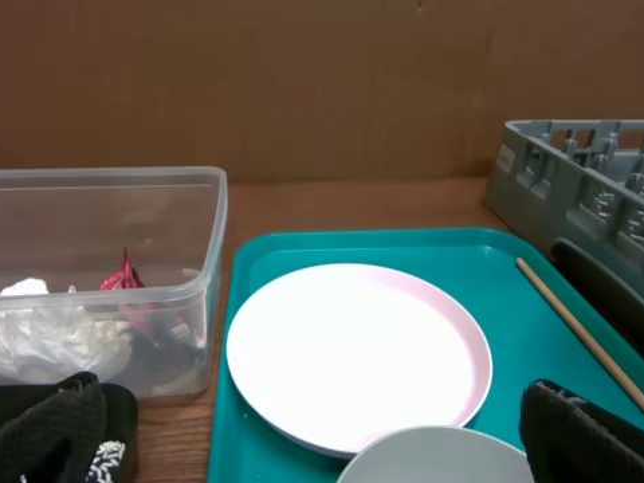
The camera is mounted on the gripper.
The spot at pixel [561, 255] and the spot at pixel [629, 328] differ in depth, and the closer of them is the spot at pixel [629, 328].
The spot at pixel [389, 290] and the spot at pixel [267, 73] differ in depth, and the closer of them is the spot at pixel [389, 290].
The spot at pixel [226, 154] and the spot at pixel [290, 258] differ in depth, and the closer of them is the spot at pixel [290, 258].
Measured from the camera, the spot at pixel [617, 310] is 37.2 centimetres away.
